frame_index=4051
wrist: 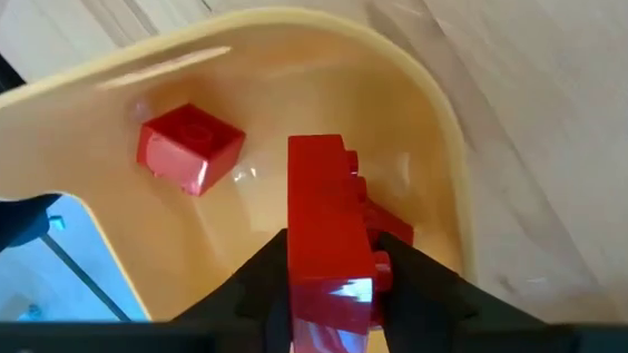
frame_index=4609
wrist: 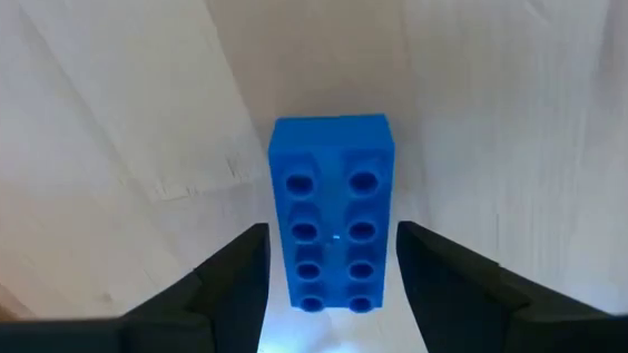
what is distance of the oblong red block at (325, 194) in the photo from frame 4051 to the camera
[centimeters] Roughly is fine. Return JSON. {"value_cm": 10}
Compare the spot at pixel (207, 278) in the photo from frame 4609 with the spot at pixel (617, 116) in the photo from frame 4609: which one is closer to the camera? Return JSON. {"value": "spot at pixel (207, 278) in the photo from frame 4609"}
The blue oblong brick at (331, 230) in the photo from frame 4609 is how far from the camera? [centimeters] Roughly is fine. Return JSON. {"value_cm": 10}
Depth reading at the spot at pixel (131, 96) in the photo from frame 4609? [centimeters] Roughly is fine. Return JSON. {"value_cm": 10}
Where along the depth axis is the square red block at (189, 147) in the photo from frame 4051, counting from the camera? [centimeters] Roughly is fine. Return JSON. {"value_cm": 13}
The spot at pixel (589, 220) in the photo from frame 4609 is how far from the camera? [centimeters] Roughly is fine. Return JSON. {"value_cm": 12}
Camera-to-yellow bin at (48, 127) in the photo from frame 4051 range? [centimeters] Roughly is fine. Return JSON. {"value_cm": 11}
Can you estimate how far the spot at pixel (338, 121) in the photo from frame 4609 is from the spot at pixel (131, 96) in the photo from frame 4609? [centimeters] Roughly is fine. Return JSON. {"value_cm": 6}
